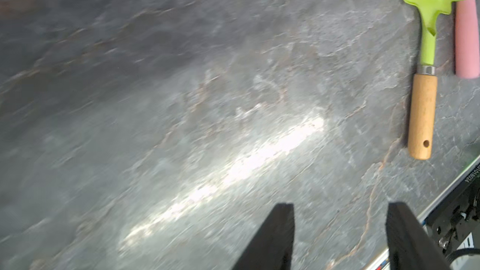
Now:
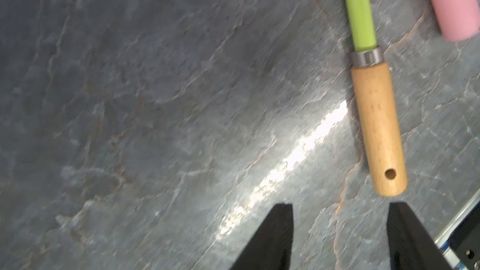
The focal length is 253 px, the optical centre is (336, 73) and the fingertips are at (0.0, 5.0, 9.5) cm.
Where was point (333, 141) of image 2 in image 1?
[391, 117]
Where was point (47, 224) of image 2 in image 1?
[229, 111]
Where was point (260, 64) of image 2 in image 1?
[372, 54]
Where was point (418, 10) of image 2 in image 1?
[448, 56]
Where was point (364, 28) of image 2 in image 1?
[430, 53]
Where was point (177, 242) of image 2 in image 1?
[292, 155]
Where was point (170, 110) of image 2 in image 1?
[323, 62]
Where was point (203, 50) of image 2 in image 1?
[351, 34]
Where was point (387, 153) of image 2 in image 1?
[427, 129]
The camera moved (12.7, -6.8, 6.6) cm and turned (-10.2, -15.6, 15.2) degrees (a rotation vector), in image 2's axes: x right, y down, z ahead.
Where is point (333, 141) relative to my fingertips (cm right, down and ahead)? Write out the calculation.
Same point in image 1: (391, 117)
Lens distortion: small
Corrected for the turn = (391, 117) rotated by (10.2, 15.6, -15.2) degrees = (473, 47)
Shift in x = 473 − 333 = 140 px
Pixels from centre = 473 − 336 = 137 px
Depth = (focal length × move right − pixels from centre × move ahead) / shift = (253 × 12.7 − 137 × 6.6) / 140 = (3213.1 − 904.2) / 140 = 2308.9 / 140 = 16.5 cm
Right of the camera ≈ -0.2 cm
Down from the camera ≈ 4.1 cm
From the fingertips = (right, down, depth) − fingertips = (-0.2, 4.1, 16.5) − (0.0, 5.0, 9.5) = (-0.2, -0.9, 7.0) cm
Between the fingers? no
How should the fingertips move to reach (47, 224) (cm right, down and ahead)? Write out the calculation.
Same point in image 1: (229, 111)
Lens distortion: small
Corrected for the turn = (229, 111) rotated by (10.2, 15.6, -15.2) degrees = (311, 81)
Shift in x = 311 − 47 = 264 px
Pixels from centre = 311 − 336 = -25 px
Depth = (focal length × move right − pixels from centre × move ahead) / shift = (253 × 12.7 − (-25) × 6.6) / 264 = (3213.1 − (-165)) / 264 = 3378.1 / 264 = 12.8 cm
Right of the camera ≈ -14.7 cm
Down from the camera ≈ 7.2 cm
From the fingertips = (right, down, depth) − fingertips = (-14.7, 7.2, 12.8) − (0.0, 5.0, 9.5) = (-14.7, 2.2, 3.3) cm
Between the fingers? no
